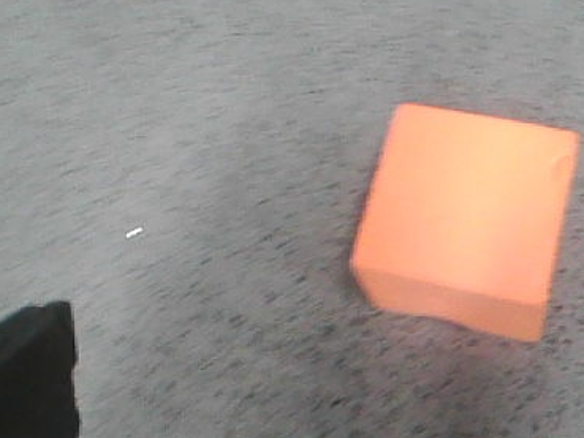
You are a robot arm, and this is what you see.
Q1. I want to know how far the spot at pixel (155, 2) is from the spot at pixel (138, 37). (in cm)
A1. Estimated: 2.1 cm.

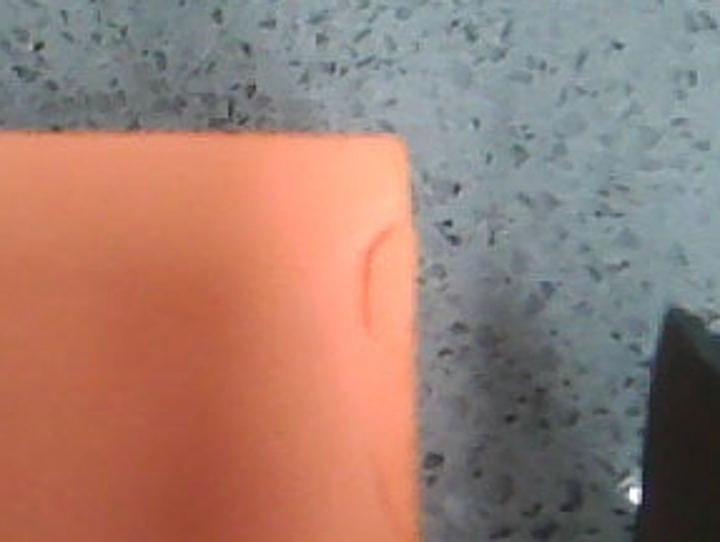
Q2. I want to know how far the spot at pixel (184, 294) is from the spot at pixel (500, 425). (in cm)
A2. Estimated: 6.9 cm.

